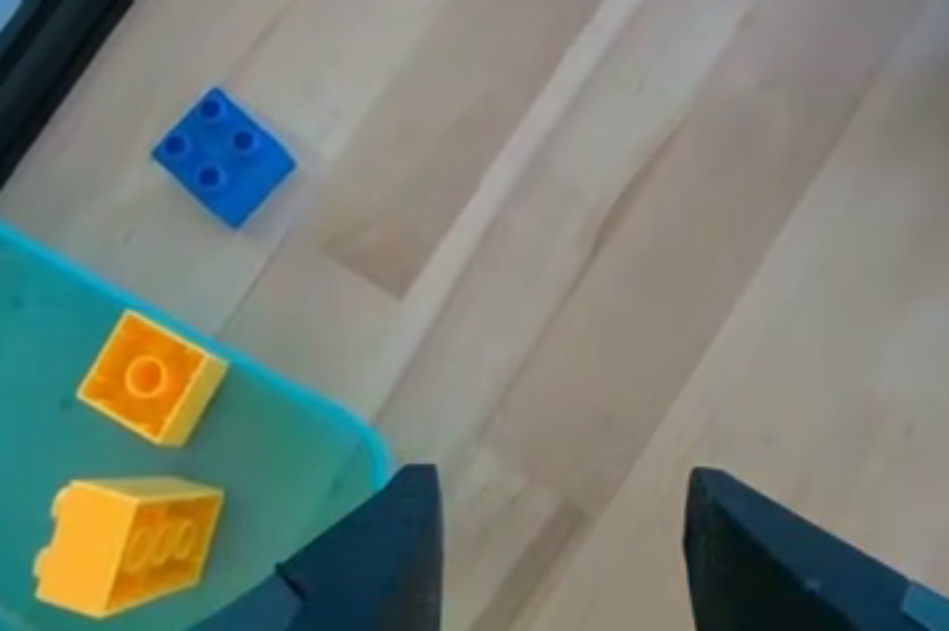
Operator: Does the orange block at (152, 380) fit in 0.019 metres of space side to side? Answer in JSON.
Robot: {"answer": false}
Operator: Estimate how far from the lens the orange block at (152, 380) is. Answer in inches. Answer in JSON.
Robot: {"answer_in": 10.9}
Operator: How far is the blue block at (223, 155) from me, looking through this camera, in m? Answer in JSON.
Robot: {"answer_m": 0.283}
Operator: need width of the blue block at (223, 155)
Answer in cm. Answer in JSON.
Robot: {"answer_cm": 3.6}
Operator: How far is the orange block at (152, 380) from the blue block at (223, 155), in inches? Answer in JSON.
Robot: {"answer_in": 3.1}
